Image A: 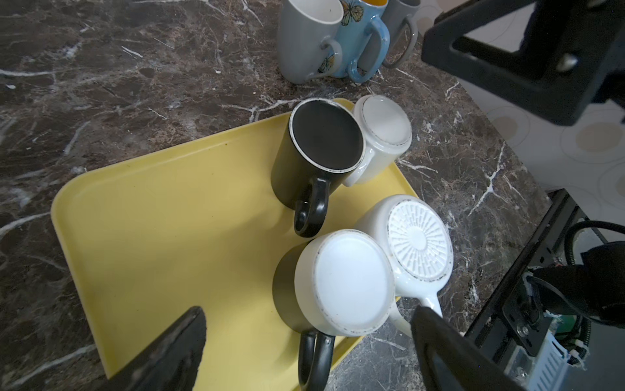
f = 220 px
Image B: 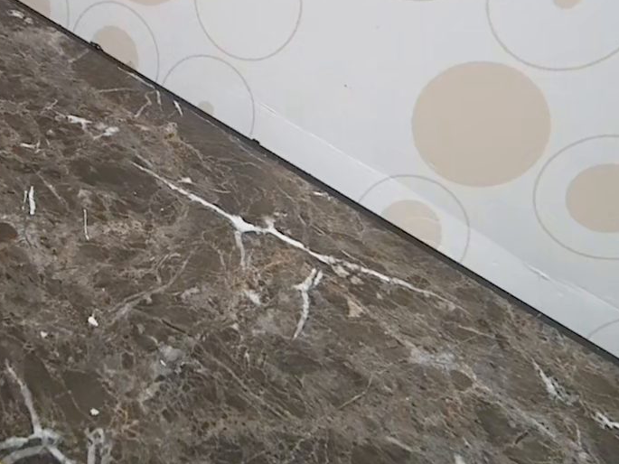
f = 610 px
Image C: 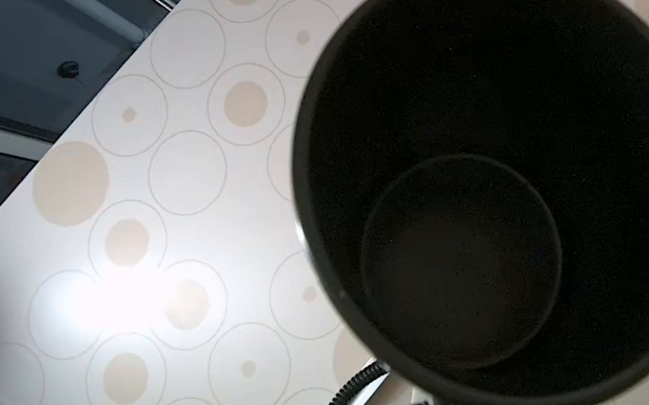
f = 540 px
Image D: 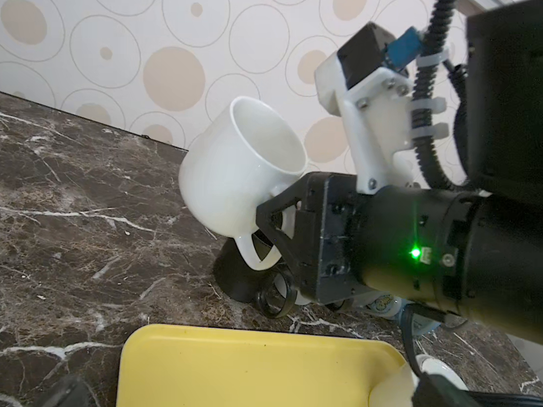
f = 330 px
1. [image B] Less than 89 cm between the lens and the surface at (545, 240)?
Yes.
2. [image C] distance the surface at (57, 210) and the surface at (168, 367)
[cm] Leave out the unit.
24.8
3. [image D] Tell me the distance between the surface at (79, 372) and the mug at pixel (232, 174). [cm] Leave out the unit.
21.2
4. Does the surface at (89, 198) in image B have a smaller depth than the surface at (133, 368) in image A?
No.
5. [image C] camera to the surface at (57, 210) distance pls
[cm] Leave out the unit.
85.4
